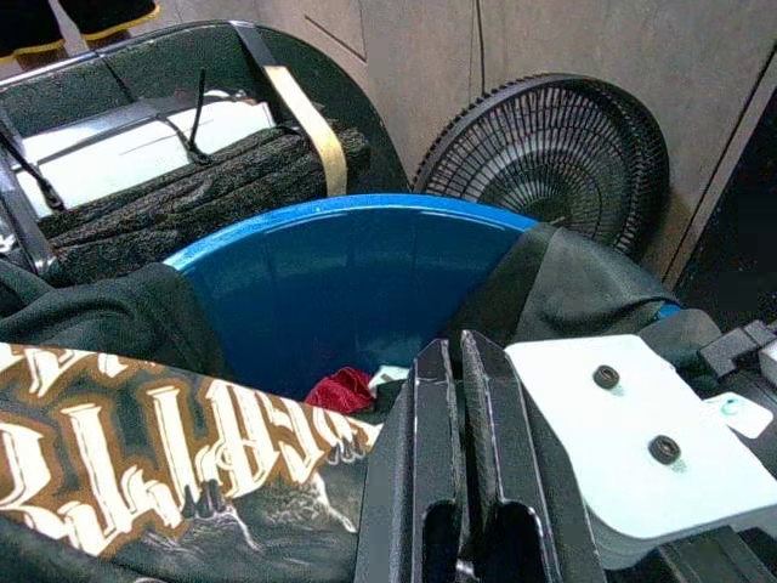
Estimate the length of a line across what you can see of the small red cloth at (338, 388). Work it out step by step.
True size ≈ 4.2 cm
Opposite edges: (317, 383), (373, 398)
Size in the image = sqrt((373 - 317)^2 + (398 - 383)^2) = 58 px
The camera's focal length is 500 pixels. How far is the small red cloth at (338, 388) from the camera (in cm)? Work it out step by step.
Distance = focal length * true size / size in the image = 500 * 4.2 / 58 = 36.2 cm
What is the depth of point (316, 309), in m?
0.326
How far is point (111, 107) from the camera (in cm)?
30.9
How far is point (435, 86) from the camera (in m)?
0.960
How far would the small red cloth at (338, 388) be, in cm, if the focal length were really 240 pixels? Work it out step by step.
Distance = focal length * true size / size in the image = 240 * 4.2 / 58 = 17.4 cm
